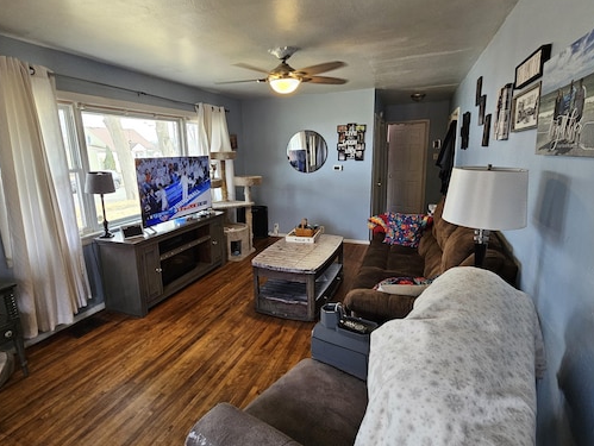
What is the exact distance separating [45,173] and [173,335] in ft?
5.34

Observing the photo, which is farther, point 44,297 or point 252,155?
point 252,155

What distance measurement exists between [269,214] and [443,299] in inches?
185

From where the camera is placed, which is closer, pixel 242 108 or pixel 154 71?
pixel 154 71

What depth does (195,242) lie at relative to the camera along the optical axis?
360 cm

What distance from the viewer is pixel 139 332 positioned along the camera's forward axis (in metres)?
2.61

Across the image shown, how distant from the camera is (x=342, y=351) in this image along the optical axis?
150cm

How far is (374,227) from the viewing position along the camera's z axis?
3751mm

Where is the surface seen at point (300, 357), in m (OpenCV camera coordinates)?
(0.02, 0.97, 2.28)

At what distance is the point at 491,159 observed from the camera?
245cm

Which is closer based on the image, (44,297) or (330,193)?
(44,297)

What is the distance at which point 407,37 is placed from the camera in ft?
7.94

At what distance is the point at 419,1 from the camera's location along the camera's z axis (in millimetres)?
1833

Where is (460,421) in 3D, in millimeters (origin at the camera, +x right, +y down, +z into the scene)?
(308, 377, 610)

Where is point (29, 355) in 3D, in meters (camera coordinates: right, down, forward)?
(-2.04, 1.00, 2.31)

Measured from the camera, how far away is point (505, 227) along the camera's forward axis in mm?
1221

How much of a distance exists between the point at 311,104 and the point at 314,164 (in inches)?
36.9

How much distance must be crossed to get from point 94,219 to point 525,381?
3364 millimetres

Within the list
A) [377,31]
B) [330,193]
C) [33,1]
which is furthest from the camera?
[330,193]

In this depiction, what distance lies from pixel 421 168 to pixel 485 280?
5679 mm

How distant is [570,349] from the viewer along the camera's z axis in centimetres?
107

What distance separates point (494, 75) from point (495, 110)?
12.1 inches

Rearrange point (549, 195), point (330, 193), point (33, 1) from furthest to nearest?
1. point (330, 193)
2. point (33, 1)
3. point (549, 195)
